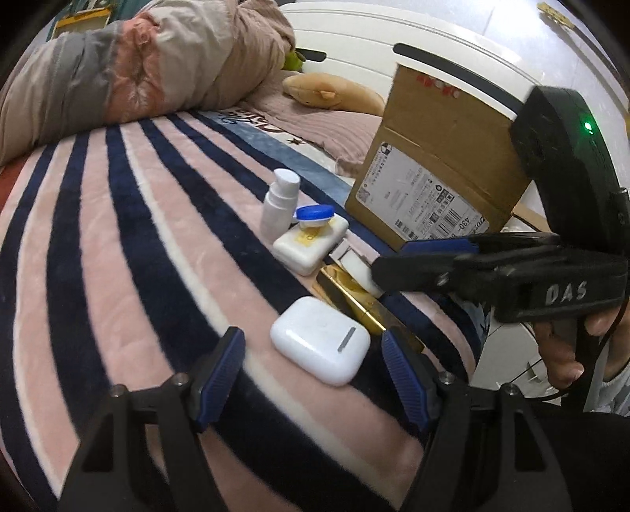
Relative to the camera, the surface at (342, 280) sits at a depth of sixteen centimetres.
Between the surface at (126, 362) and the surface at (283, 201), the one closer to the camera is the surface at (126, 362).
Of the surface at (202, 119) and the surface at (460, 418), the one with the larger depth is the surface at (202, 119).
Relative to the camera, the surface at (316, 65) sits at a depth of seventy-seven centimetres.
